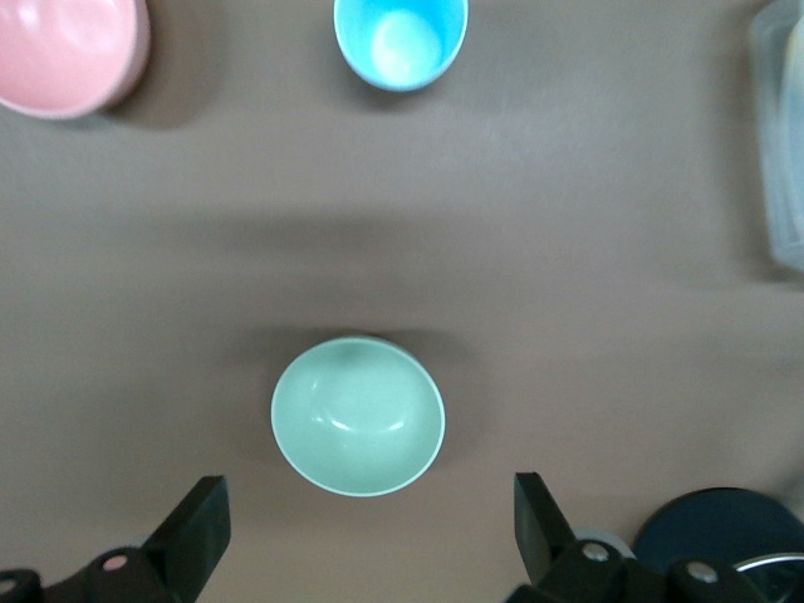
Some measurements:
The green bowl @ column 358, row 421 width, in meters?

About 0.135 m, judging by the image.

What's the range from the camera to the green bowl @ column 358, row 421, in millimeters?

Its depth is about 421 mm.

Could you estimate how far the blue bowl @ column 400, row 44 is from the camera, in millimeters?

349 mm or so.

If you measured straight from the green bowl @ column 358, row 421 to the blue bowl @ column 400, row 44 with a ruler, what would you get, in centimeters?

Around 30.0 cm.

